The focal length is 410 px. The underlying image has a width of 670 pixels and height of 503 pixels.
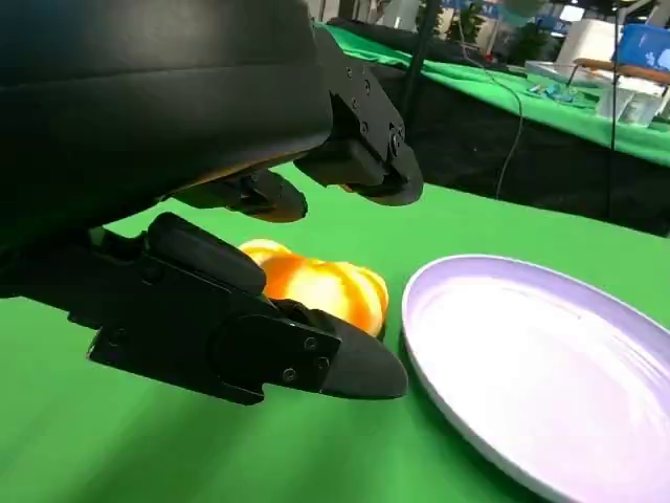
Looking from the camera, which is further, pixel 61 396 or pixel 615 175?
pixel 615 175

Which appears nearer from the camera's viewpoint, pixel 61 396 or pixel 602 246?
pixel 61 396

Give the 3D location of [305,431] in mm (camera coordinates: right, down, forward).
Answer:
(-16, 80, 183)

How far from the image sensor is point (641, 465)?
0.199 metres

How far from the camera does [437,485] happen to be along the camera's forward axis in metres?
0.172

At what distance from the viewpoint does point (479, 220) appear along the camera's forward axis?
45.1 cm

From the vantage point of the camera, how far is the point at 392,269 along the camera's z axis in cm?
32.4

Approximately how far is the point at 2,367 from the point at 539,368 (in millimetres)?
282

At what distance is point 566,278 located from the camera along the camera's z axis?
311 mm

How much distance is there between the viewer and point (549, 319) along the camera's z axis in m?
0.298

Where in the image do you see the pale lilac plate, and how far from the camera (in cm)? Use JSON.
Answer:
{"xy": [544, 367], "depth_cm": 25.3}

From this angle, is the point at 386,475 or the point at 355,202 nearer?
the point at 386,475

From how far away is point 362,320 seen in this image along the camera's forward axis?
210mm

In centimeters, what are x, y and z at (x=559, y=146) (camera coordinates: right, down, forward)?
(43.1, -21.1, 80.6)

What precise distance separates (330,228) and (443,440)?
0.697 feet

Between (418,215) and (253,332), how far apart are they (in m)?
0.358

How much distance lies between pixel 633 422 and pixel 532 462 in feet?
0.262

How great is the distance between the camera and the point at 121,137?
0.183 ft
